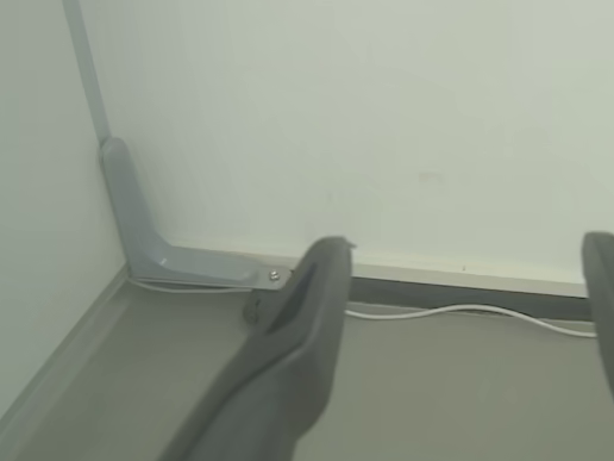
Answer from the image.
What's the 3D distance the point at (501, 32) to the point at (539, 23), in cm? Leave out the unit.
4.2
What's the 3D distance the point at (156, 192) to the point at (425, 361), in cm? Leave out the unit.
41.4
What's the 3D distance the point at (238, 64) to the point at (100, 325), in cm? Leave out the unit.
37.4
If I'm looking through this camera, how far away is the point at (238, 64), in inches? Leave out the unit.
27.3
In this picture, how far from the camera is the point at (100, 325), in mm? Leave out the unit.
824
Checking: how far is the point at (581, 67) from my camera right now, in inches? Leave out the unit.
22.8
